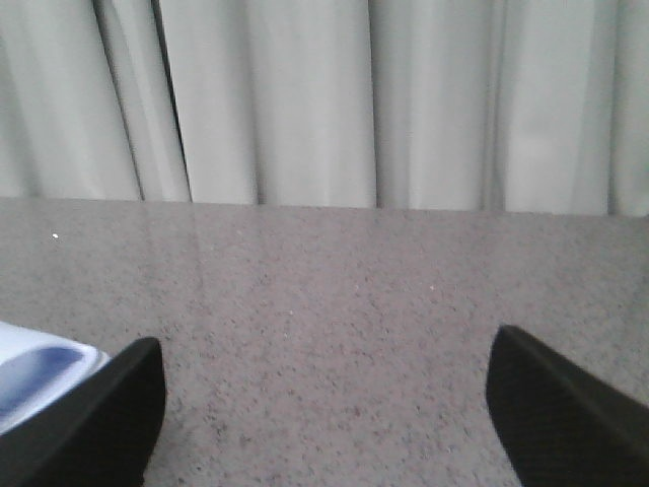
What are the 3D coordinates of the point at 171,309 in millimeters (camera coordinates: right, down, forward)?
(-146, 72, 466)

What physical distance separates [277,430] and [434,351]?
0.470 ft

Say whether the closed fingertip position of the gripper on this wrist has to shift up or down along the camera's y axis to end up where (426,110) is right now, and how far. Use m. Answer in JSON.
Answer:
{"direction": "up", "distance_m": 0.183}

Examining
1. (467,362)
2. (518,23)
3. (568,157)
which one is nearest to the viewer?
(467,362)

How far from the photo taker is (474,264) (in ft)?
1.730

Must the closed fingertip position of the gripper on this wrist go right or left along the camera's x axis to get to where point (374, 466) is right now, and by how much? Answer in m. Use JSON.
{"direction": "right", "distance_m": 0.028}

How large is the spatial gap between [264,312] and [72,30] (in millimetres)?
451

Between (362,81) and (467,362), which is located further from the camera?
(362,81)

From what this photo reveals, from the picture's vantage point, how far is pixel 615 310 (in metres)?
0.445

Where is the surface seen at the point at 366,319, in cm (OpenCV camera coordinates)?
(3.4, 7.7, 44.4)

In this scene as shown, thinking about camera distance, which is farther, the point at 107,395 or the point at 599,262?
the point at 599,262

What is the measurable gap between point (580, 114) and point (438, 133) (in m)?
0.162

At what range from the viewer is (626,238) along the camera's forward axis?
566 mm

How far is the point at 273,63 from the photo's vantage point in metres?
0.637

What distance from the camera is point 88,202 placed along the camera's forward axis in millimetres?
717

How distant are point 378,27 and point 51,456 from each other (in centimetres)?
60.0

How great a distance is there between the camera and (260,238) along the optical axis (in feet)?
1.950

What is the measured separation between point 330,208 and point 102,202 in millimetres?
328

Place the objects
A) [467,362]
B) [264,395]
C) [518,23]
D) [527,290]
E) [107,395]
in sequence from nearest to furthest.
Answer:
[107,395], [264,395], [467,362], [527,290], [518,23]

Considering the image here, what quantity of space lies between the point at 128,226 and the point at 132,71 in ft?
0.668

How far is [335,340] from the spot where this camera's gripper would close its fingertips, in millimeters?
308

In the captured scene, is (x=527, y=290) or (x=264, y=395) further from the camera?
(x=527, y=290)

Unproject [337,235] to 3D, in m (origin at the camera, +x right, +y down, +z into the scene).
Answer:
(0.011, 0.004, 0.597)

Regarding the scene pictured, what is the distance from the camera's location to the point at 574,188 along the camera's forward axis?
2.050 ft

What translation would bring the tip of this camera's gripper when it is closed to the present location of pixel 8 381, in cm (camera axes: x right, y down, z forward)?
(-17.2, 4.8, 15.1)

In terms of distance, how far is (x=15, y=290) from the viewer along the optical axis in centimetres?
50.5

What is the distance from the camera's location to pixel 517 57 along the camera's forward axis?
0.582 m
